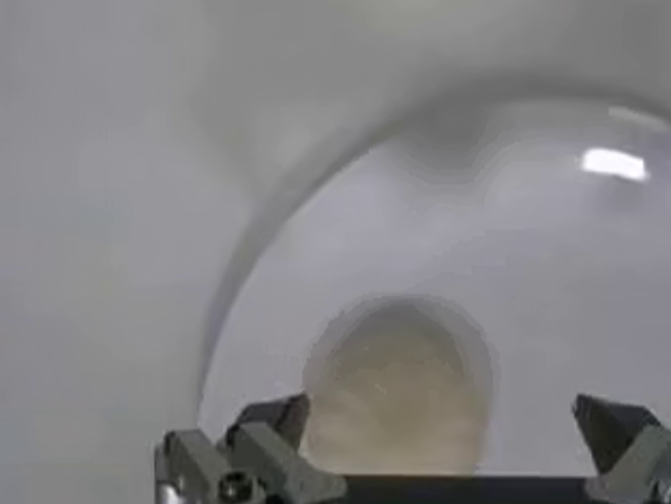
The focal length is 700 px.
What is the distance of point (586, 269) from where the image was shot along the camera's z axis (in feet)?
1.071

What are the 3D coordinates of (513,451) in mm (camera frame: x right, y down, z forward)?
(84, 94, 324)

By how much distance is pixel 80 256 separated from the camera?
34.7cm

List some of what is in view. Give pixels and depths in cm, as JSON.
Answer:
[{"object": "pale bun", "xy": [401, 382], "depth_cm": 32.7}]

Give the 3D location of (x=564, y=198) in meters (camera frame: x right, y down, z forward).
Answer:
(0.110, -0.026, 0.326)

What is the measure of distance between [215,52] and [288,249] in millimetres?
107

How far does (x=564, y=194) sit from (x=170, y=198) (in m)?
0.189

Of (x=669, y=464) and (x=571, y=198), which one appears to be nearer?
(x=669, y=464)

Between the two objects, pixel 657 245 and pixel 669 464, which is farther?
pixel 657 245

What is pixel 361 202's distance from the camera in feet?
1.066

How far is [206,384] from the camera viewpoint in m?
0.324

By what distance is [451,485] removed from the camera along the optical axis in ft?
0.520

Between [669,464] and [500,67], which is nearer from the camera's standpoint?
[669,464]

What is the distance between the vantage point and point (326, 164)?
0.343 meters

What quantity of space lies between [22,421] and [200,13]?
0.211 m

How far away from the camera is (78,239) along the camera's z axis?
0.348 metres

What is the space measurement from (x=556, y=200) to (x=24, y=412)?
0.268 metres

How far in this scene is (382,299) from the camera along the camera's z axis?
0.329 meters
